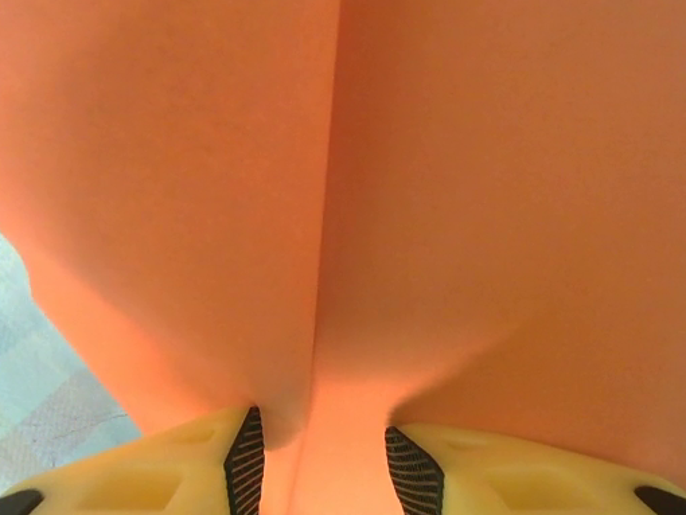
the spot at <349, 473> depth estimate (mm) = 99
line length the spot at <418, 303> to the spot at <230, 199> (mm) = 30
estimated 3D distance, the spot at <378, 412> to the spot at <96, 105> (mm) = 64
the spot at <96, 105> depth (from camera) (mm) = 74
